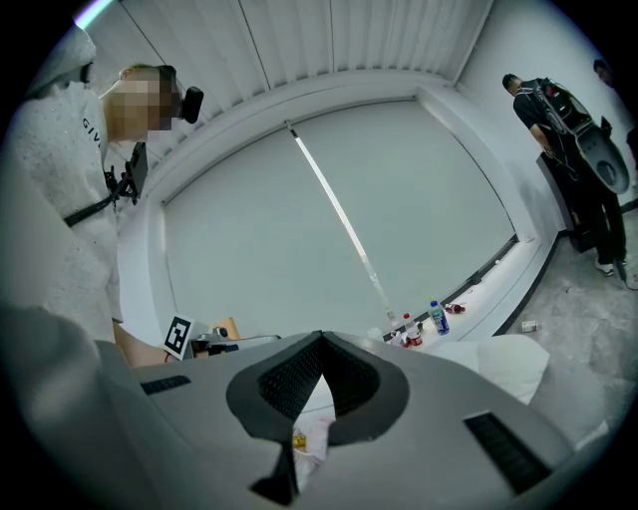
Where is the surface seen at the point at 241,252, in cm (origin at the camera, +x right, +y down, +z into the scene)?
(-64.7, -3.5, 115.1)

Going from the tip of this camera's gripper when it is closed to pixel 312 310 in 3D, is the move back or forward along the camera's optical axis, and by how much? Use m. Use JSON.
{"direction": "forward", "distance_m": 0.922}

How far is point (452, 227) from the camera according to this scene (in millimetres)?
1027

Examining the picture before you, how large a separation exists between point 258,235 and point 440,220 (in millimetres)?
1499

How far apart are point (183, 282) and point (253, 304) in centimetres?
85.2

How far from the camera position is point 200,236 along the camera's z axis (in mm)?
1228

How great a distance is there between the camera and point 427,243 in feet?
3.364

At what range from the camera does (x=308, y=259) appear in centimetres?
108.5

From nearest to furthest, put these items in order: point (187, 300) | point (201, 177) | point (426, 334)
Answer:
point (426, 334) < point (187, 300) < point (201, 177)

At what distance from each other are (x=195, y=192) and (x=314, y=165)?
135.5 centimetres

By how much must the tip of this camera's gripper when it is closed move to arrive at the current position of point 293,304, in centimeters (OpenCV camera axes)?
(-19.0, 28.9, 94.2)

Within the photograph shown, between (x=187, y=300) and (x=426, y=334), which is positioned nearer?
(x=426, y=334)

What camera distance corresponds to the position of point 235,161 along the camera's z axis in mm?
1328

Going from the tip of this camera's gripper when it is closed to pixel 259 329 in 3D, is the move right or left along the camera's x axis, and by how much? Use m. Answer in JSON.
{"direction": "left", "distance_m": 0.462}

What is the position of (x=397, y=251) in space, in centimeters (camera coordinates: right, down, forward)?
(55.9, -3.9, 103.6)

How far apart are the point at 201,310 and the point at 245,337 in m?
0.508

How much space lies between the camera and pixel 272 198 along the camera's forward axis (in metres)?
1.196

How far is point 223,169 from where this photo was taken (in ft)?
4.369

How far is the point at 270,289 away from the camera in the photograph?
1.081 metres

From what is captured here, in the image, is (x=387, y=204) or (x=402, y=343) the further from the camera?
(x=387, y=204)

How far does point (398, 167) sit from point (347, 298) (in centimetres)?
120.7

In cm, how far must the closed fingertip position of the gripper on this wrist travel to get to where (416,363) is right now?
7.3

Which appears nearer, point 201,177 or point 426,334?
point 426,334

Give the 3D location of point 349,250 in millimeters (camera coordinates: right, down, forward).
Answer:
(204, -45, 1066)

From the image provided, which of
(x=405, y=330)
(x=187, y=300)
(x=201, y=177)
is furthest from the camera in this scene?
(x=201, y=177)

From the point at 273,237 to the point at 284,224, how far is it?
13.2cm

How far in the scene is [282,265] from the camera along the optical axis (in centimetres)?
109.7
